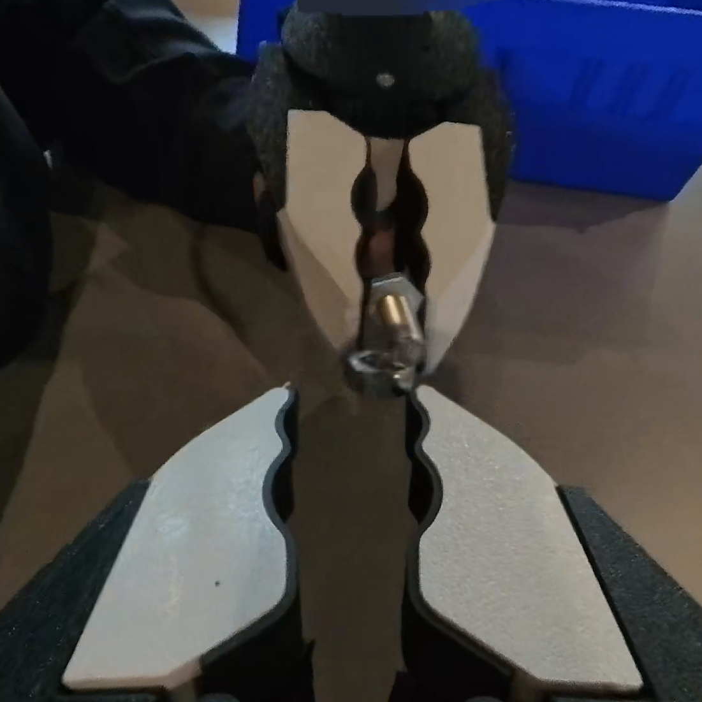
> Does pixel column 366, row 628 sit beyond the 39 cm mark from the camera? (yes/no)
no
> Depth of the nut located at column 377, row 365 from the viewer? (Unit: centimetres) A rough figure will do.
14 cm or so.
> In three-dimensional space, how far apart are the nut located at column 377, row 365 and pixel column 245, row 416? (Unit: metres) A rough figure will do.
0.04 m
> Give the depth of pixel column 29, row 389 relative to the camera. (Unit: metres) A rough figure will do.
Maybe 0.24 m.
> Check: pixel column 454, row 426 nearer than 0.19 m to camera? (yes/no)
yes
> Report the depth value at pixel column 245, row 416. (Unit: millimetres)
Looks like 111 mm.
